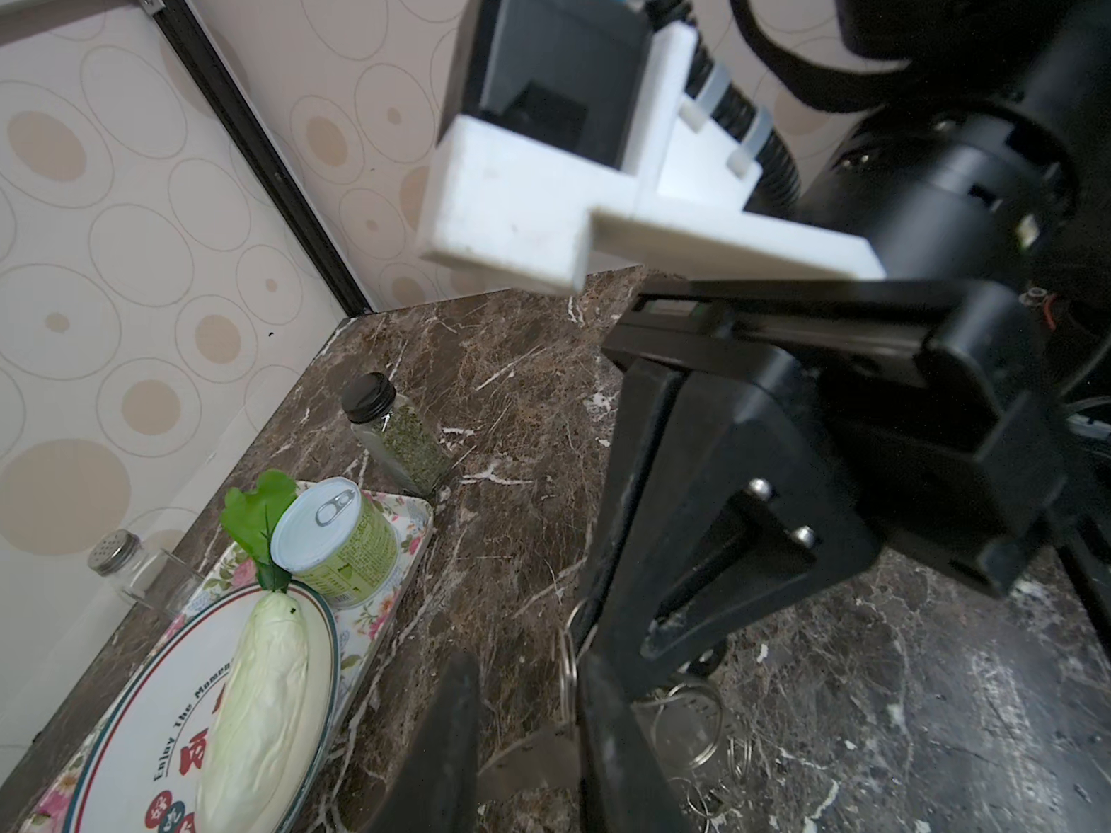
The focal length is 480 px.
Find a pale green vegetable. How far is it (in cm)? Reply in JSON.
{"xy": [250, 737], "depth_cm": 28.0}
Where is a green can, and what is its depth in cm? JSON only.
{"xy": [335, 542], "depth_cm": 33.9}
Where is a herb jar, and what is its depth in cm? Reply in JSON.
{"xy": [391, 427], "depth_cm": 38.2}
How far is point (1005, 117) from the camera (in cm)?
10.5
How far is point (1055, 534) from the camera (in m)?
0.09
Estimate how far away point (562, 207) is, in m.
0.08
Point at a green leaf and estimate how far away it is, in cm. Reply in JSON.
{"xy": [250, 516], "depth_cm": 34.9}
